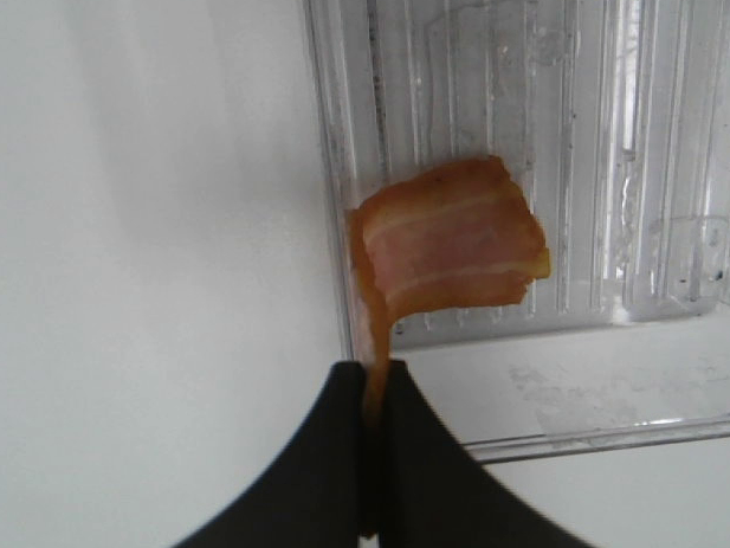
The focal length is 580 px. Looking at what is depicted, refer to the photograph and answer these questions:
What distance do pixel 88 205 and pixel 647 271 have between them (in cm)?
17.7

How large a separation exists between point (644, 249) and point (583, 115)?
5.0 centimetres

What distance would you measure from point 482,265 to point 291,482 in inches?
4.71

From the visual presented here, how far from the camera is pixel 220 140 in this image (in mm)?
169

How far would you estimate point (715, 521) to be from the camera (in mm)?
236

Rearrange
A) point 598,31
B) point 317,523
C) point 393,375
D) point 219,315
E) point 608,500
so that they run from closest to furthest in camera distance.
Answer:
point 317,523 → point 393,375 → point 598,31 → point 219,315 → point 608,500

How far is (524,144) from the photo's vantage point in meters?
0.17

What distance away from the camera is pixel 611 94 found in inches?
6.68

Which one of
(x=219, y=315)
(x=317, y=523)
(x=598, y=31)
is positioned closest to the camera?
(x=317, y=523)

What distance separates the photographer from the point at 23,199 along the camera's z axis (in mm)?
172

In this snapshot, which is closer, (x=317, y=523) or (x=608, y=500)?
(x=317, y=523)

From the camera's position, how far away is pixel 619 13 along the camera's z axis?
0.528ft

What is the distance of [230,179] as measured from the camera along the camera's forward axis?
6.82 inches

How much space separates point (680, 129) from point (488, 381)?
9.6cm

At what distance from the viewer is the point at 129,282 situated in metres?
0.18

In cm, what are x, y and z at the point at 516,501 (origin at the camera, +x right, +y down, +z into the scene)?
(1.8, 2.7, 7.2)

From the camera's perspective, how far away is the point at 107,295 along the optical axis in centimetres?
18.5

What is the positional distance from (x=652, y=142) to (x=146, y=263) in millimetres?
159

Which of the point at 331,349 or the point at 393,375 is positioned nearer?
the point at 393,375

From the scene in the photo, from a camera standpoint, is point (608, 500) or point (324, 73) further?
point (608, 500)

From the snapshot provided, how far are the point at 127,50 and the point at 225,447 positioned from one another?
13.4cm

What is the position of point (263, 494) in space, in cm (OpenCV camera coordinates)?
(-1.3, 2.7, 7.4)

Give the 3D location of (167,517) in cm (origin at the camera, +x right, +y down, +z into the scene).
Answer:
(-7.2, 8.9, 22.0)
